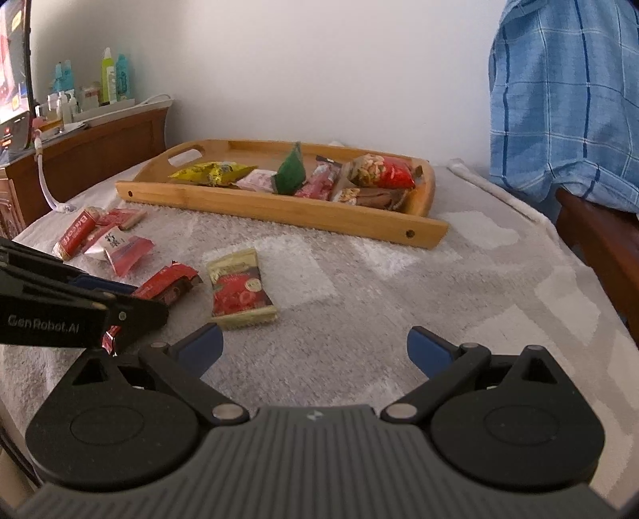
Query: The spot at (441, 40) and the thin red wrapper @ (320, 182): distance? (in inches) Roughly is fine.
Result: about 19 in
Query: What is the depth value of the spot at (141, 139)? (in inches) Roughly is fine.
Result: about 24 in
Query: Depth order question: does the spot at (303, 236) come after the thin red wrapper @ (320, 182) going away from the camera? (yes/no)
Result: no
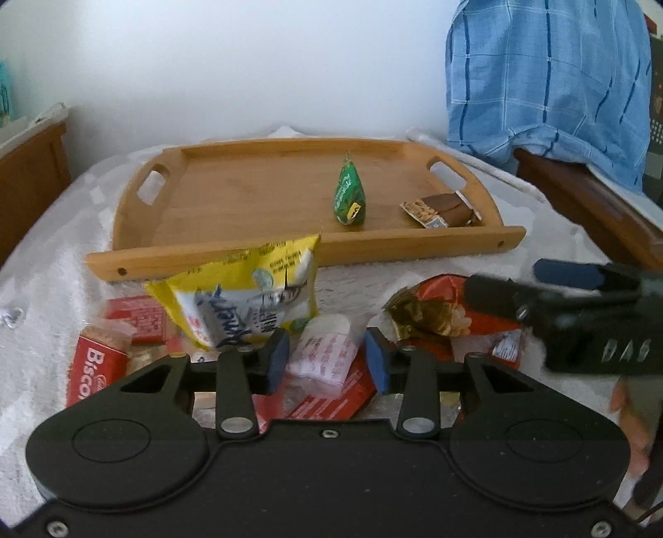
Query: The wooden tray @ (257, 186) and the green pouch @ (349, 198): distance? (in inches) Roughly is fine.
Result: about 5 in
Query: What is the depth value of the green pouch @ (349, 198)? (in inches) Roughly is fine.
Result: about 10 in
Query: Depth order question: does the wooden tray @ (257, 186) come after the spot at (247, 84) going away from the camera? (yes/no)
Result: no
